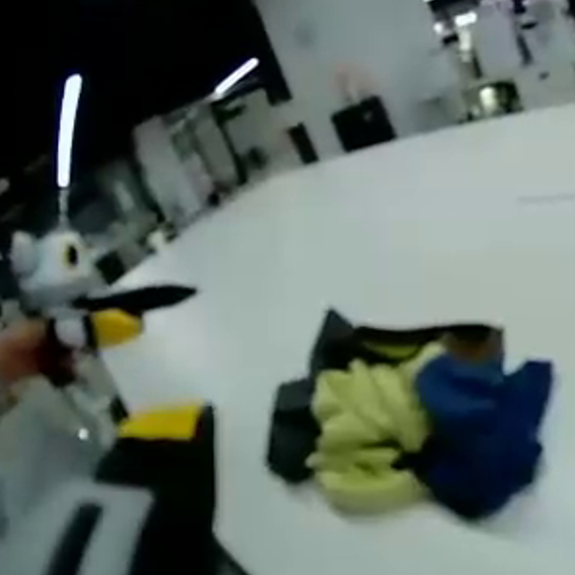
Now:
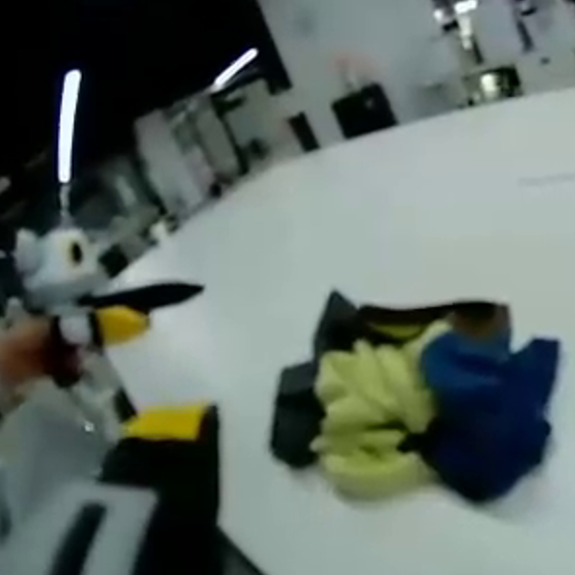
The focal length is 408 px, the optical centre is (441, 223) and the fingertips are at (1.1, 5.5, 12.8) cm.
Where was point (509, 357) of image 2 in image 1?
[503, 379]
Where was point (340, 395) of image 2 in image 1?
[336, 413]
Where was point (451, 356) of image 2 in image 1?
[446, 378]
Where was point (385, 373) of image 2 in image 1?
[381, 393]
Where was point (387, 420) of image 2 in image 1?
[382, 438]
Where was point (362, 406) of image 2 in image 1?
[357, 425]
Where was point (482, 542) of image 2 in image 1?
[476, 557]
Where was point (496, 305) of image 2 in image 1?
[490, 329]
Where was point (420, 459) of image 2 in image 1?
[414, 477]
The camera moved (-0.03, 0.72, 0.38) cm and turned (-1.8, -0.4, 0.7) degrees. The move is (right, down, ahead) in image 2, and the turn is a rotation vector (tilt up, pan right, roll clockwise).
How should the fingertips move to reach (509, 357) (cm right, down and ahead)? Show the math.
Match in image 1: (503, 379)
Lens distortion: small
Without the rotation = (503, 379) rotated by (1.8, 0.4, -0.7) degrees = (507, 364)
Shift in y = 364 - 357 = 7 px, too small to triangulate
Depth by eye ~ 24.0 cm
Right of the camera ~ 4.2 cm
Down from the camera ~ 8.2 cm
From the fingertips = (right, down, depth) - fingertips = (4.2, 8.2, 24.0) - (1.1, 5.5, 12.8) = (3.1, 2.7, 11.2) cm
Between the fingers? no
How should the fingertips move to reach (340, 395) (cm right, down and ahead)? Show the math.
Match in image 1: (336, 413)
Lens distortion: too large to triangulate
Depth by eye ~ 26.3 cm
Right of the camera ~ -7.1 cm
Down from the camera ~ 12.1 cm
From the fingertips = (right, down, depth) - fingertips = (-7.1, 12.1, 26.3) - (1.1, 5.5, 12.8) = (-8.2, 6.6, 13.5) cm
Between the fingers? no
